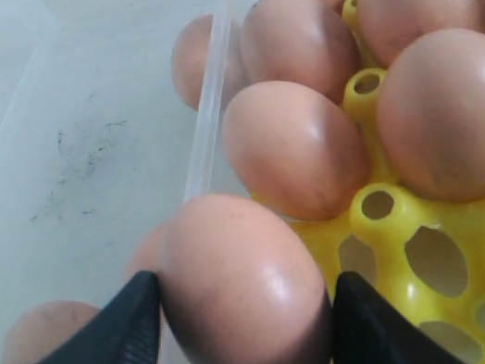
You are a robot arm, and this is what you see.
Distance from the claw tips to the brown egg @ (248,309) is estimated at 22 mm.
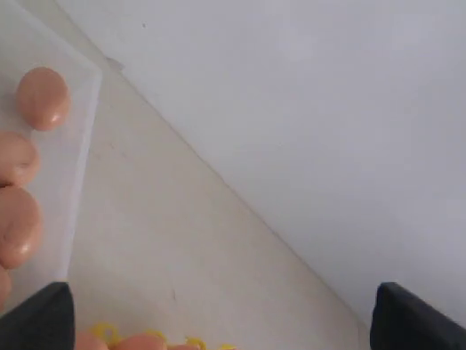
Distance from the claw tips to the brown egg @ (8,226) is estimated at 231 mm.
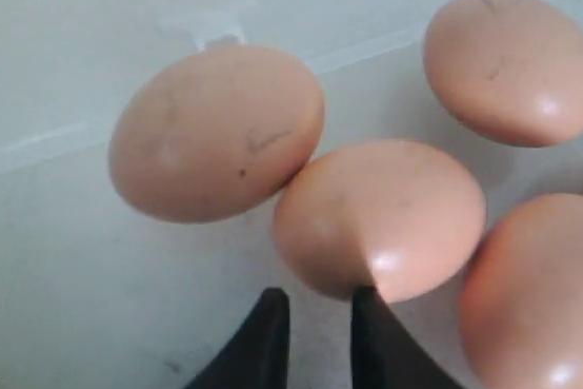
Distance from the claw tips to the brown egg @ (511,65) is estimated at 83 mm.
